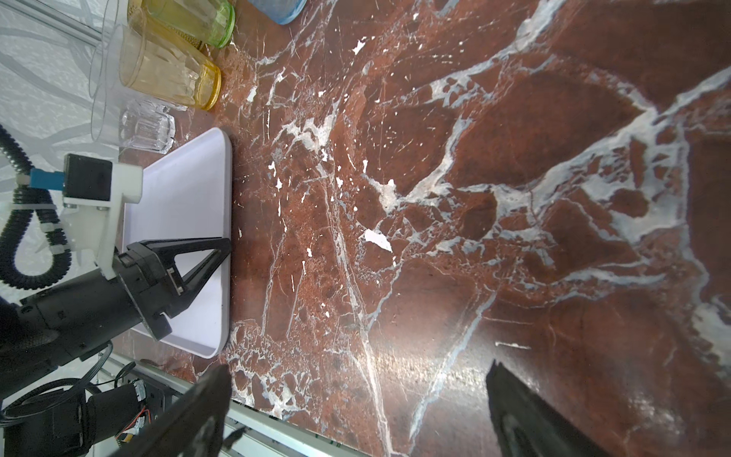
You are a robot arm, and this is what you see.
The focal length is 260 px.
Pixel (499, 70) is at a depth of 16 cm.
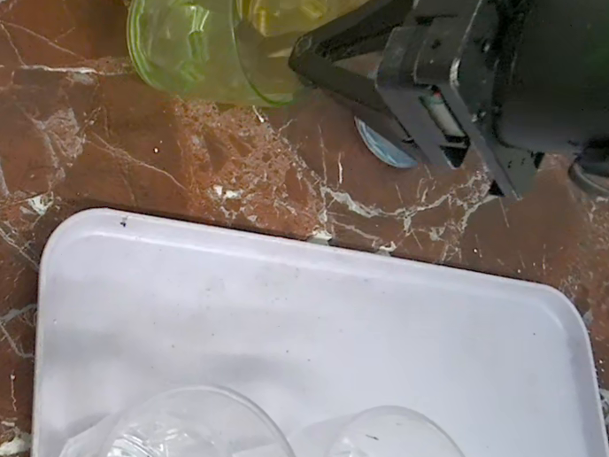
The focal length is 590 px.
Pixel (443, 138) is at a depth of 27 cm.
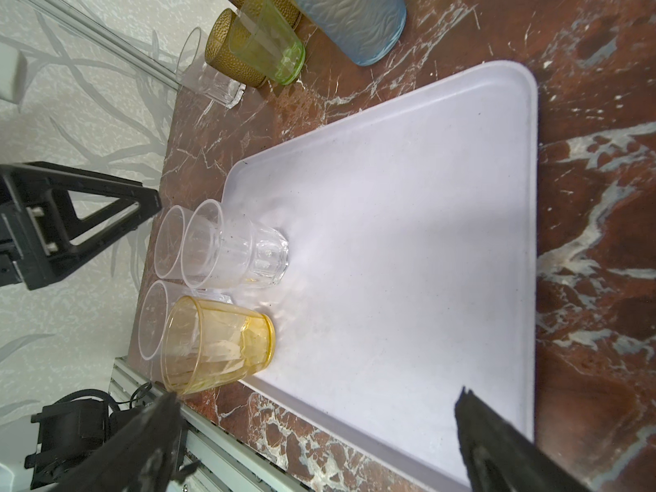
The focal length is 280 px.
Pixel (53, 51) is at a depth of 61 cm.
